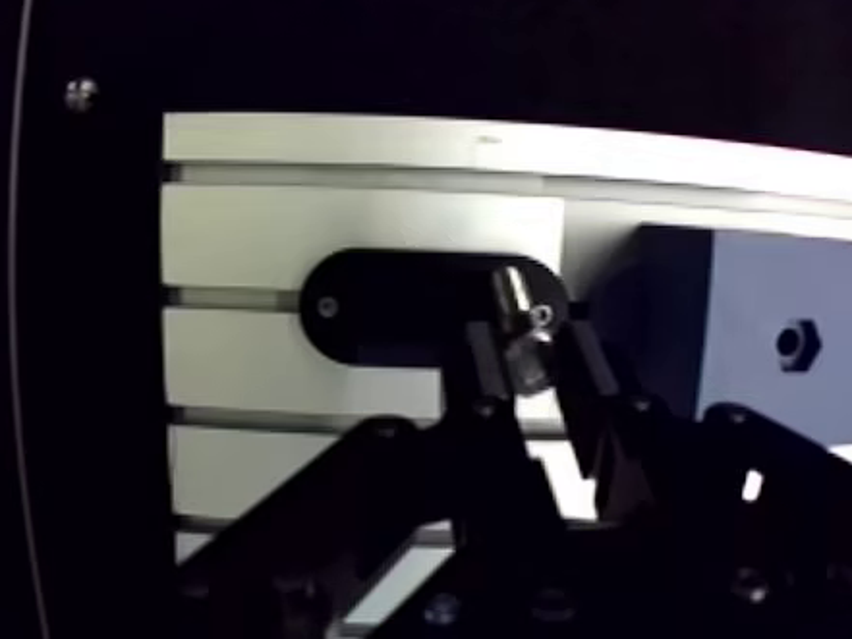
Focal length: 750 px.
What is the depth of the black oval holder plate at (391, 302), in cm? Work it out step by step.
True size ≈ 10.2 cm
Edges: (300, 305), (566, 314)
Size in pixels = √((566 − 300)² + (314 − 305)²) = 266 px
Distance = focal length × true size ÷ size in pixels = 750 × 10.2 ÷ 266 = 28.8 cm
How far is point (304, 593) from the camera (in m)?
0.10
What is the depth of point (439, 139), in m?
0.28
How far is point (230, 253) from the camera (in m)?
0.29
